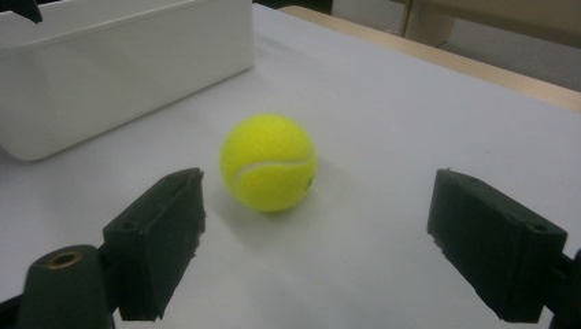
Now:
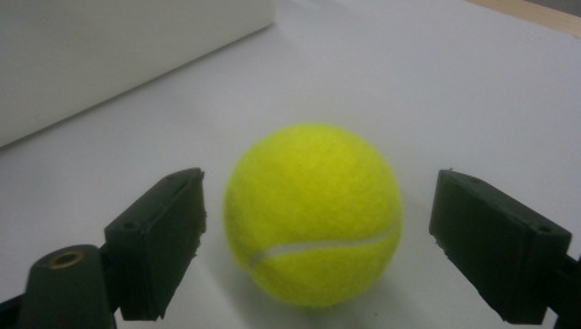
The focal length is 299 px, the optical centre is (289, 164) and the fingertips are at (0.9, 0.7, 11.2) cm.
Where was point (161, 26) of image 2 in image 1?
[176, 66]
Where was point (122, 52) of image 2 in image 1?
[149, 83]
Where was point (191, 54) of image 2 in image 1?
[195, 86]
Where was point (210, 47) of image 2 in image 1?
[208, 81]
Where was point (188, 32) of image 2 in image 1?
[194, 71]
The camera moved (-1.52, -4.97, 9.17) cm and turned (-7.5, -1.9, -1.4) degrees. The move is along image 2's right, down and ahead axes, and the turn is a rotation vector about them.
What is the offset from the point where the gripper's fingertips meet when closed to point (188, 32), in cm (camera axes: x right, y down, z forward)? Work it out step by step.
In image 1: (194, 71)
Lens distortion: small
Corrected for the turn = (194, 71) rotated by (7.5, 1.9, 1.4) degrees = (203, 25)
Disparity in x = 203 - 188 = 15 px
Pixels from centre = 203 - 289 = -86 px
Depth = (focal length × move right - pixels from centre × move ahead) / disparity = (299 × (-1.52) - (-86) × 9.17) / 15 = (-454.48 - (-788.62)) / 15 = 334.14 / 15 = 22.3 cm
Right of the camera = (x - centre x) × depth / focal length = (188 - 289) × 22.3 / 299 = -7.5 cm
Down from the camera = (y - centre y) × depth / focal length = (32 - 164) × 22.3 / 299 = -9.8 cm
From the fingertips = (right, down, depth) - fingertips = (-7.5, -9.8, 22.3) - (0.9, 0.7, 11.2) = (-8.4, -10.5, 11.1) cm
Between the fingers? no
